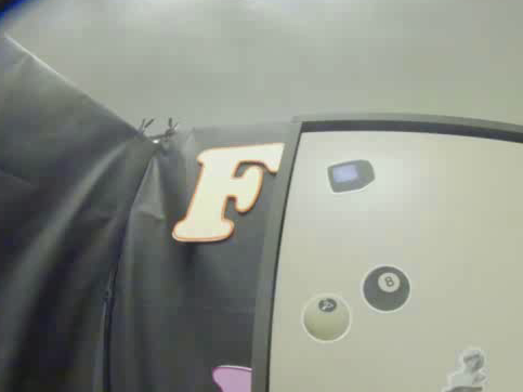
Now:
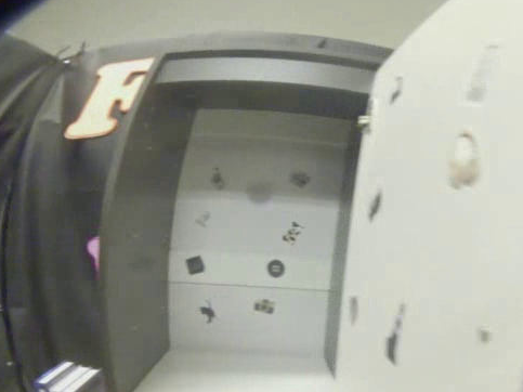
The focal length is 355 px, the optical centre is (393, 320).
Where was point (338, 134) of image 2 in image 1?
hidden
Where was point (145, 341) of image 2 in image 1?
out of view
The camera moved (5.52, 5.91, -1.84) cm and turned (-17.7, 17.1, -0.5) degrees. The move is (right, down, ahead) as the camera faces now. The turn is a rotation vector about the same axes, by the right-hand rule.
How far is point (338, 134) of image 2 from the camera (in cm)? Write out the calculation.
Same point in image 1: hidden, so can't triangulate
Depth by eye ≈ 68.1 cm
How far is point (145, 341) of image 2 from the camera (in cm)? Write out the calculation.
Same point in image 1: out of view, so can't triangulate
Depth by eye ≈ 51.3 cm
